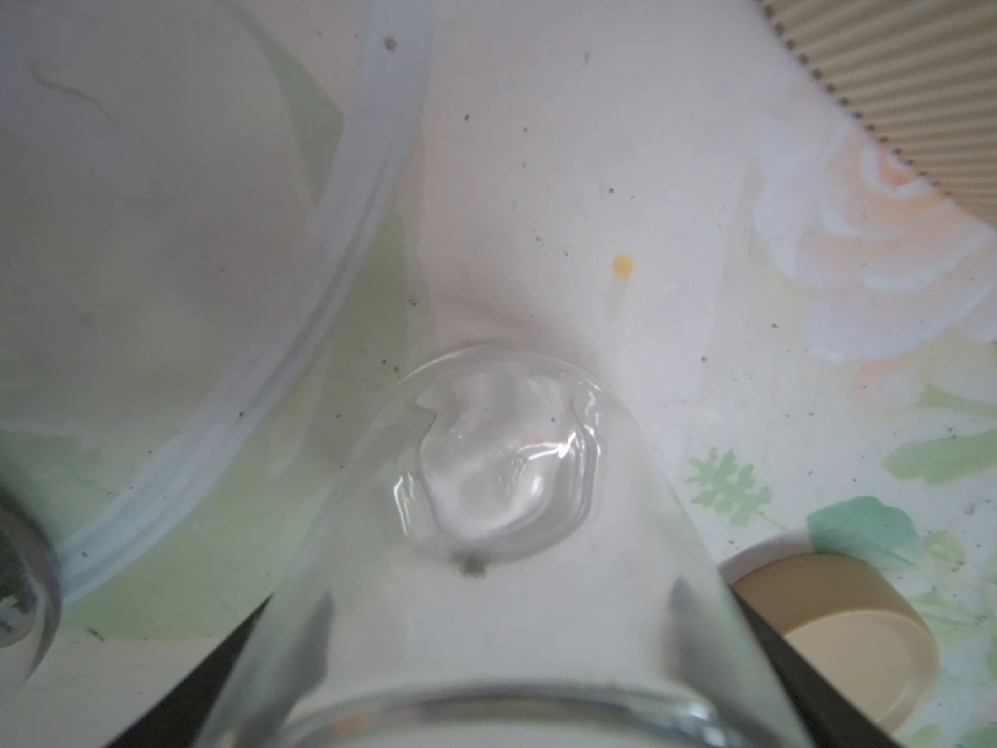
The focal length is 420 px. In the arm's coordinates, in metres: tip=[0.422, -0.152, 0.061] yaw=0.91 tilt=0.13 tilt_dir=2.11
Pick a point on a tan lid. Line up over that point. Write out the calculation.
Tan lid: at (824, 598)
Where the gripper would land: (500, 475)
Offset right in the picture ≈ 0.112 m
Offset up in the picture ≈ -0.041 m
Picture right, in the arm's axes = (cos(yaw), sin(yaw)) = (cos(0.91), sin(0.91)) = (0.614, 0.790)
Picture up, in the arm's axes = (-sin(yaw), cos(yaw)) = (-0.790, 0.614)
Move = offset right × picture right + offset up × picture up = 0.112 × (0.614, 0.790) + (-0.041) × (-0.790, 0.614) = (0.101, 0.063) m
Goal = tip + move = (0.422, -0.152) + (0.101, 0.063) = (0.523, -0.089) m
Distance to move = √(0.101² + 0.063²) = 0.119 m
Lined up before moving (within 0.02 m)? 0.119 ≥ 0.02, so no
